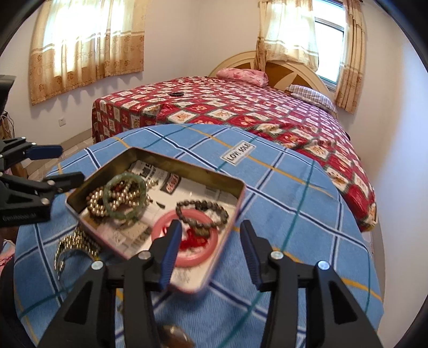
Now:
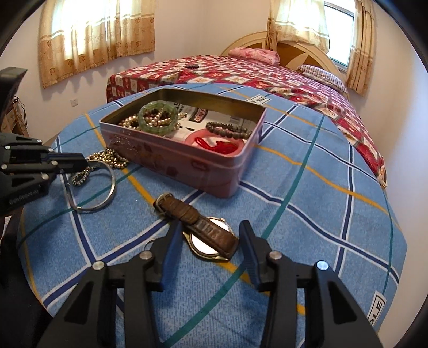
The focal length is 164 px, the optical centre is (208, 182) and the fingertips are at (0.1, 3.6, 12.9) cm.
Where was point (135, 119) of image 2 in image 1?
[101, 197]
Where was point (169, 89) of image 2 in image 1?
[140, 149]
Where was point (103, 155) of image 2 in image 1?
[75, 239]
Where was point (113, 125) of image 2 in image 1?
[77, 210]
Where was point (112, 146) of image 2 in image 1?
[82, 227]
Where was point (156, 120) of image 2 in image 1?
[124, 196]
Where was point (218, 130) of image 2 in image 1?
[189, 215]
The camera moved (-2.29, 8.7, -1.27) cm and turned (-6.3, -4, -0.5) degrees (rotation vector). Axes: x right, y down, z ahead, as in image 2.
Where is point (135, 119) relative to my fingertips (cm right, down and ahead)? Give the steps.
In image 1: (101, 197)
Lens distortion: too large to triangulate
Depth by eye ≈ 20.9 cm
Right of the camera ≈ -10.6 cm
Down from the camera ≈ -9.1 cm
Offset = (right, down, depth) − fingertips = (-10.6, -9.1, 20.9) − (0.1, 3.6, 12.9) = (-10.7, -12.7, 8.0) cm
Between the fingers? no
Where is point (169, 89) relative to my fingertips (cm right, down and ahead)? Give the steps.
In image 1: (140, 149)
Lens distortion: too large to triangulate
Depth by eye ≈ 25.8 cm
Right of the camera ≈ -7.2 cm
Down from the camera ≈ -16.9 cm
Offset = (right, down, depth) − fingertips = (-7.2, -16.9, 25.8) − (0.1, 3.6, 12.9) = (-7.3, -20.5, 12.9) cm
Between the fingers? no
